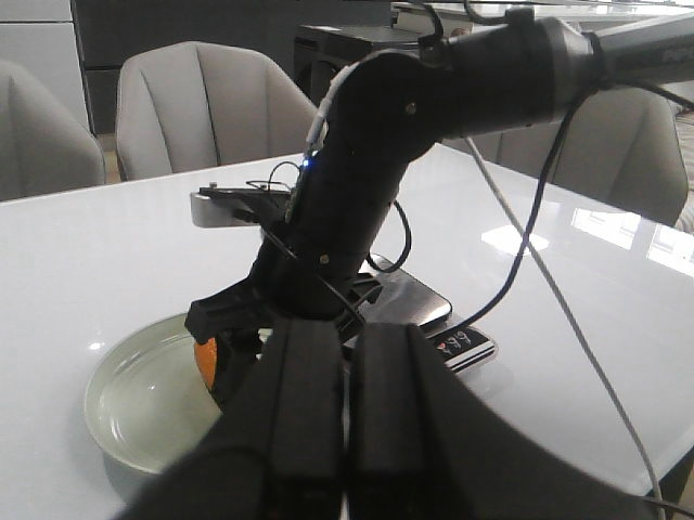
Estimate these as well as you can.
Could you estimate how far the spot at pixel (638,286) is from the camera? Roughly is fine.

0.67 m

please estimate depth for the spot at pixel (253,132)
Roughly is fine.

1.27 m

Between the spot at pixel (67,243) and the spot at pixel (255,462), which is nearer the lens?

The spot at pixel (255,462)

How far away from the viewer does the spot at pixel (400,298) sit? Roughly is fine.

0.54 m

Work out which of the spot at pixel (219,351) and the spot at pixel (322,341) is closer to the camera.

The spot at pixel (322,341)

